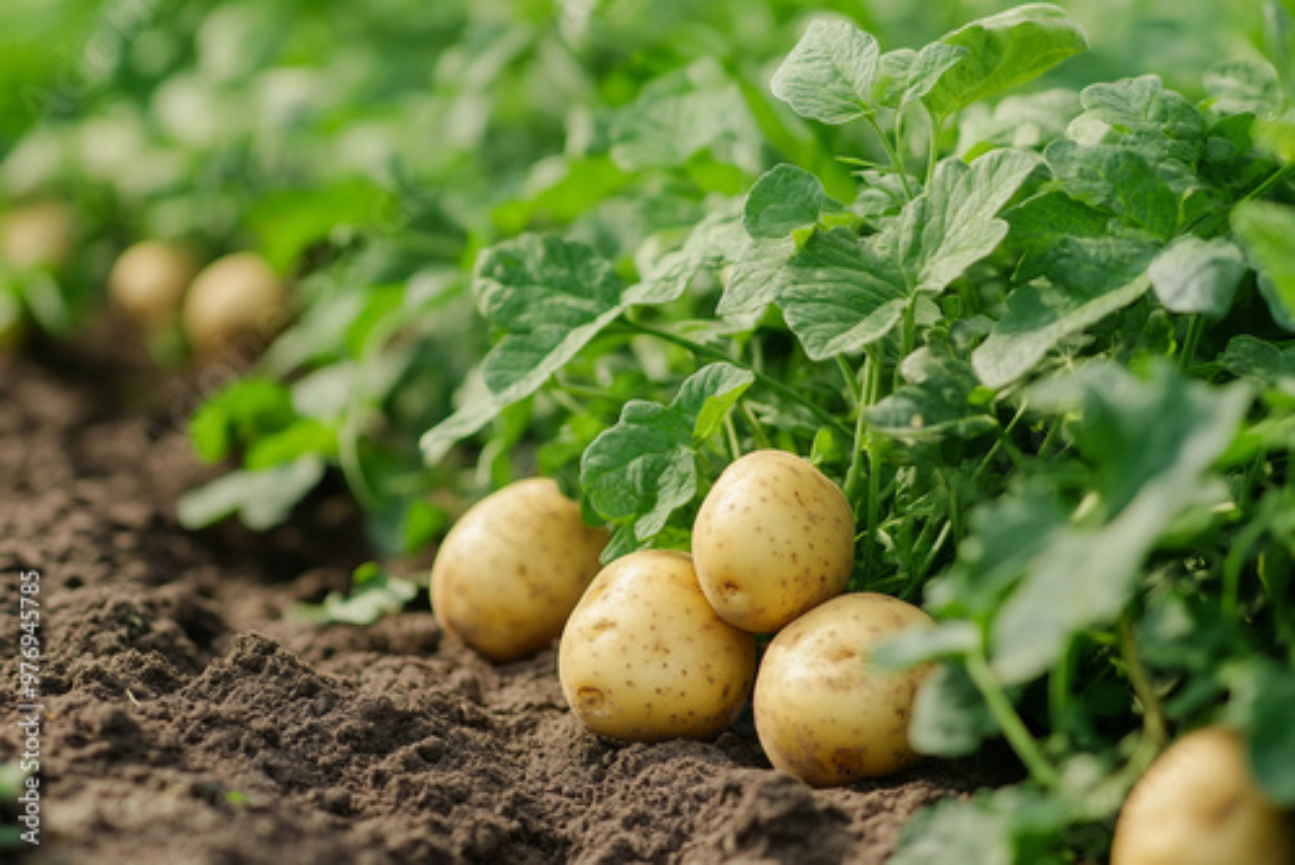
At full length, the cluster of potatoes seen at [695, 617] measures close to 17.9 cm.
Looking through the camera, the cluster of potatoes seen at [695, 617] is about 70.5 cm away.
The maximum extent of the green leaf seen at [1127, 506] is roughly 9.9 cm.
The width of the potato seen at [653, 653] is 6.3 cm.
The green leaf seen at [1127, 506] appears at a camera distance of 57.2 cm.
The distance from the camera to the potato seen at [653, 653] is 69.8 cm.
